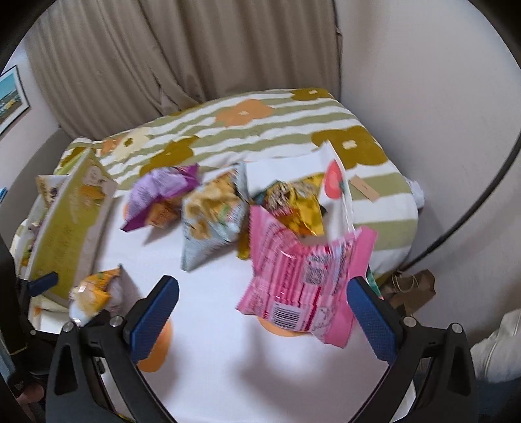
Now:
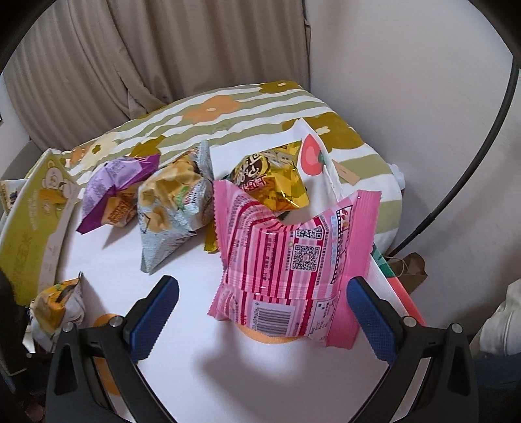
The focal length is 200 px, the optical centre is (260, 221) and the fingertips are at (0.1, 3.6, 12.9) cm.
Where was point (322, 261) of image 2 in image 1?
[326, 279]
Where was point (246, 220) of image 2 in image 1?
[275, 243]
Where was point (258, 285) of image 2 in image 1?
[279, 291]
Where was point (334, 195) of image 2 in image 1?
[346, 223]
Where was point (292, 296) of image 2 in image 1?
[302, 301]
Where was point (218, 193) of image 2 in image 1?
[255, 218]
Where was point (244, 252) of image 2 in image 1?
[272, 267]
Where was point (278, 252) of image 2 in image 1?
[296, 270]
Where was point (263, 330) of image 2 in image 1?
[279, 324]
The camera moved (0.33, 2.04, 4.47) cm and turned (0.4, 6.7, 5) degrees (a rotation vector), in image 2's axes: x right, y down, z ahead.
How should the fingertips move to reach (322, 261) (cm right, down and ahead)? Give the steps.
In image 1: (326, 279)
Lens distortion: too large to triangulate
Depth by eye ≈ 11.0 cm
Right of the camera ≈ 3.6 cm
Down from the camera ≈ 2.3 cm
From the fingertips = (right, down, depth) − fingertips = (3.6, 2.3, 11.0) − (0.1, 3.6, 12.9) = (3.5, -1.3, -1.9) cm
Would closing now pinch that exact spot? maybe
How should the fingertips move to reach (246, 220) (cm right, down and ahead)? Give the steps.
In image 1: (275, 243)
Lens distortion: small
Corrected for the turn = (275, 243) rotated by (-0.4, -6.7, -5) degrees = (254, 244)
Shift in y = 244 − 220 = 24 px
Pixels from centre = 244 − 221 = 23 px
Depth = (focal length × move down − pixels from centre × move ahead) / shift = (200 × 2.04 − 23 × 4.47) / 24 = (408 − 102.81) / 24 = 305.19 / 24 = 12.7 cm
Right of the camera = (x − centre x) × depth / focal length = (246 − 260) × 12.7 / 200 = -0.9 cm
Down from the camera = (y − centre y) × depth / focal length = (220 − 221) × 12.7 / 200 = -0.1 cm
From the fingertips = (right, down, depth) − fingertips = (-0.9, -0.1, 12.7) − (0.1, 3.6, 12.9) = (-1.0, -3.7, -0.2) cm
Would closing now pinch that exact spot? no
